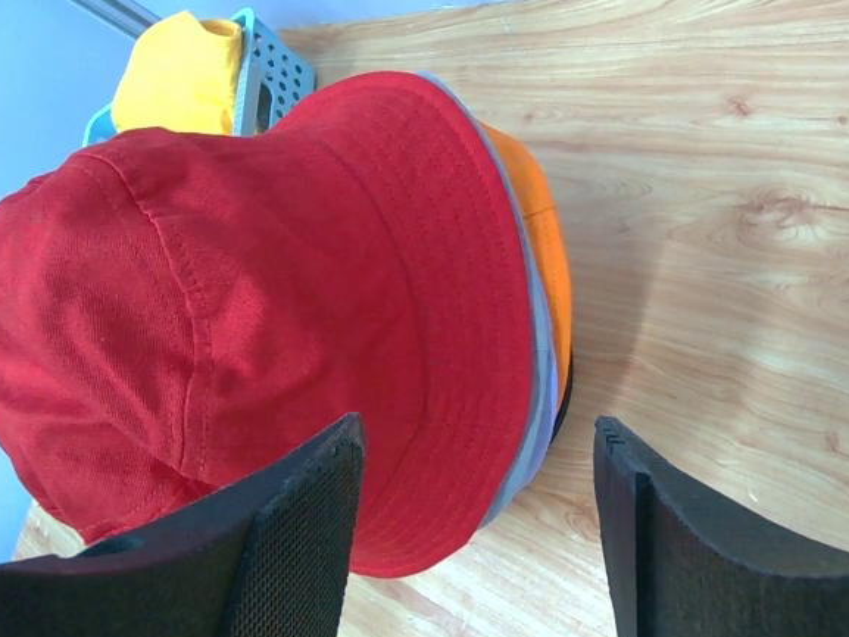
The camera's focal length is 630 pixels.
If you counted objects on each side of the photo's vertical midline, which side's count, left or right, would include the red hat at pixel (233, 287)? Answer: Left.
Sweeping a ruler's edge top-to-bottom across the picture, which object does it meet first, the red hat at pixel (233, 287) or the orange hat at pixel (527, 177)? Answer: The orange hat.
After an up-down flip of the picture, where would the orange hat at pixel (527, 177) sit relative to the red hat at pixel (233, 287): left or right? Answer: Right.
